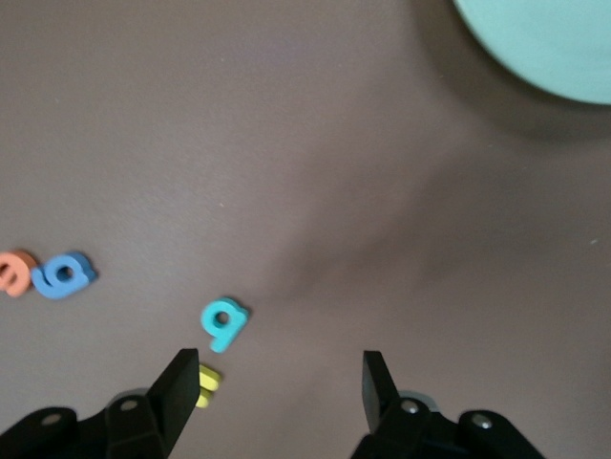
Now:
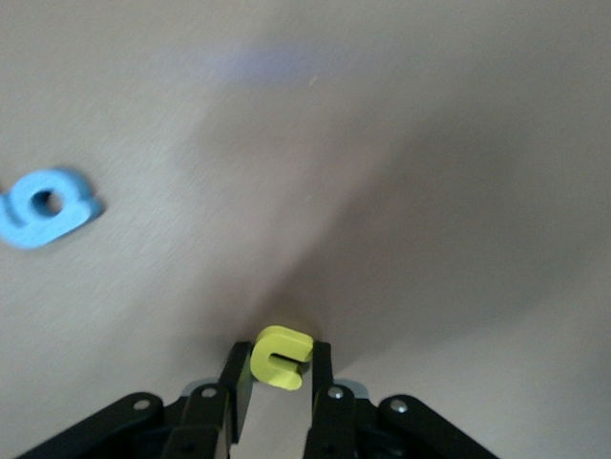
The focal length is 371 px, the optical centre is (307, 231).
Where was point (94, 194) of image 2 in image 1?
[92, 267]
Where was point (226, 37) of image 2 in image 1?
[169, 178]
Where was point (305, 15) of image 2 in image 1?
[215, 165]
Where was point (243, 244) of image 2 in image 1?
[180, 299]
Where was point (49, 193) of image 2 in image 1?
[66, 267]
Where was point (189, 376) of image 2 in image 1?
[147, 380]
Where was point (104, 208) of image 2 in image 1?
[97, 275]
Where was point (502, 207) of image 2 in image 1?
[347, 280]
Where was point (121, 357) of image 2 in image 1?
[106, 366]
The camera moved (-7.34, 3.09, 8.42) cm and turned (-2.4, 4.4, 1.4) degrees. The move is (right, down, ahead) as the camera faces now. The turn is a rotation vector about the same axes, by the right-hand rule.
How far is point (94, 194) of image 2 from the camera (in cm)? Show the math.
Match in image 1: (92, 267)
Lens distortion: small
Corrected for the turn = (92, 267) rotated by (2.4, -4.4, -1.4) degrees = (54, 259)
Disparity in y = 259 - 194 = 65 px
Pixels from centre = 259 - 231 = 28 px
Depth = (focal length * move down - pixels from centre * move ahead) / disparity = (371 * 3.09 - 28 * 8.42) / 65 = (1146.39 - 235.76) / 65 = 910.63 / 65 = 14.0 cm
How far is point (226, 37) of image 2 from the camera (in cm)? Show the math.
Match in image 1: (169, 178)
Lens distortion: small
Corrected for the turn = (169, 178) rotated by (2.4, -4.4, -1.4) degrees = (133, 164)
Disparity in y = 164 - 37 = 127 px
Pixels from centre = 164 - 231 = -67 px
Depth = (focal length * move down - pixels from centre * move ahead) / disparity = (371 * 3.09 - (-67) * 8.42) / 127 = (1146.39 - (-564.14)) / 127 = 1710.53 / 127 = 13.5 cm
